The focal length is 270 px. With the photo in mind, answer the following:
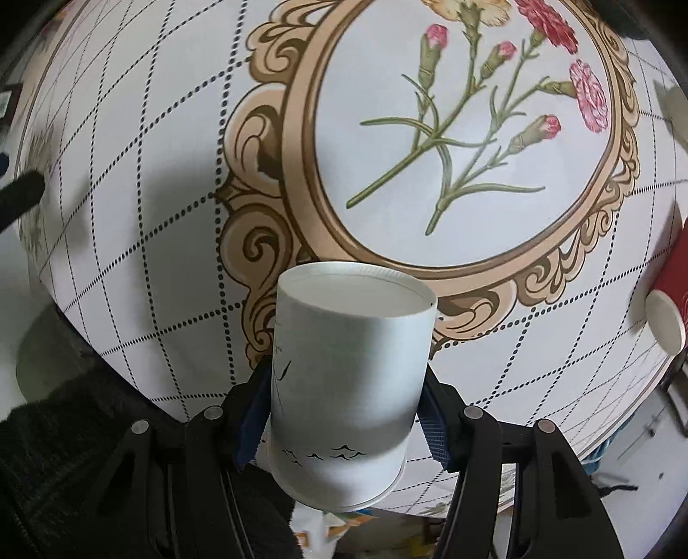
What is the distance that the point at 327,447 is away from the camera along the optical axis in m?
0.075

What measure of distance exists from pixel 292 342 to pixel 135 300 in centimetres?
11.0

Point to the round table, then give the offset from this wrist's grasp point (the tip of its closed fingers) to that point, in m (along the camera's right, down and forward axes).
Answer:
(128, 214), offset (-0.105, -0.074, -0.034)

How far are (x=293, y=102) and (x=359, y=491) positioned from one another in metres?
0.147

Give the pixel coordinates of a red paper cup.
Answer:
[671,296]

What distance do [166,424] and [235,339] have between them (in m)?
0.121

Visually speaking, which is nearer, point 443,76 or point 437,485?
point 443,76

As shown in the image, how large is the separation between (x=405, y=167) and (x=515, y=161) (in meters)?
0.045

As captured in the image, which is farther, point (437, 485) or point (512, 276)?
point (437, 485)

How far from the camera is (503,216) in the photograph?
8.5cm

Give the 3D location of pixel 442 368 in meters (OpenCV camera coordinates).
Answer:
(0.048, 0.036, 0.116)

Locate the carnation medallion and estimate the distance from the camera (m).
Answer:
[465,128], 0.074 m

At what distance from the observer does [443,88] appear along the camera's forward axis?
2.67 inches

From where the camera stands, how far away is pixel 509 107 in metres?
0.067

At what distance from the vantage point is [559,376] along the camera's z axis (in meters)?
0.116

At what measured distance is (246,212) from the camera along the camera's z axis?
9.3 centimetres

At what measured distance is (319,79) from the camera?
7.1cm

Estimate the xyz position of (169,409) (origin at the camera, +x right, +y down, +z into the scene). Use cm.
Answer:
(-12.7, 8.6, 15.2)

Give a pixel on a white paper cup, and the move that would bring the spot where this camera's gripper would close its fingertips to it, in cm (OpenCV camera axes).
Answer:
(351, 387), offset (0.2, -1.1, -6.1)

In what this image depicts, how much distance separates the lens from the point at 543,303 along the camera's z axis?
98 mm

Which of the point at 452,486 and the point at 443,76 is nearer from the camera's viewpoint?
the point at 443,76
